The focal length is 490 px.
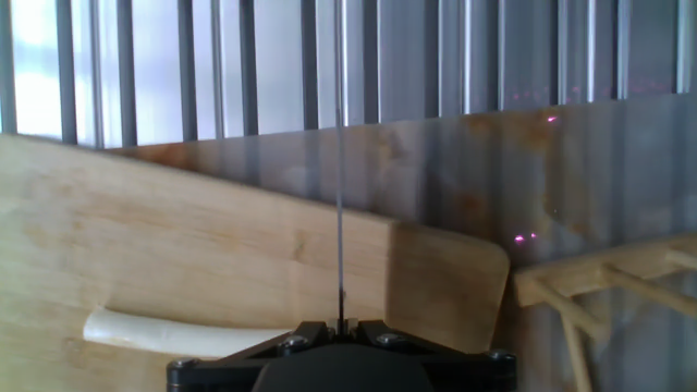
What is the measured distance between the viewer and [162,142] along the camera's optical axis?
32.3 centimetres

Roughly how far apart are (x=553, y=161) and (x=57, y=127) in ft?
1.065

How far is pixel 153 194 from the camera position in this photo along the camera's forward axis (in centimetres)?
30.7

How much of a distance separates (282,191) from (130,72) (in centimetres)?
12.5

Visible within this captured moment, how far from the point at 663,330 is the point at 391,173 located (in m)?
0.210

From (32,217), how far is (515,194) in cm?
30.8

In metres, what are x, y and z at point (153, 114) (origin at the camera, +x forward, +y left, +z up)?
(0.322, 0.130, 0.050)

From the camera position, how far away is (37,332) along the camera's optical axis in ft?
1.029

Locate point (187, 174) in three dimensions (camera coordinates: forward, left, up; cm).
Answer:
(30.8, 10.3, 1.1)

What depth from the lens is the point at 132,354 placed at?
314mm

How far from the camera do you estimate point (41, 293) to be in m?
0.312

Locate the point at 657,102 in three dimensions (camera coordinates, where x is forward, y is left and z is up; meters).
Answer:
(0.320, -0.198, 0.057)

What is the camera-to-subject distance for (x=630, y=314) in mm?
328

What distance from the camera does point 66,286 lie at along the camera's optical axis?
312 millimetres

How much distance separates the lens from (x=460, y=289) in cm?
30.9

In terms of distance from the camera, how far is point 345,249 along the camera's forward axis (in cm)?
30.8

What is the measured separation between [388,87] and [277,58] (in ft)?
0.245

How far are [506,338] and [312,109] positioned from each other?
0.199m
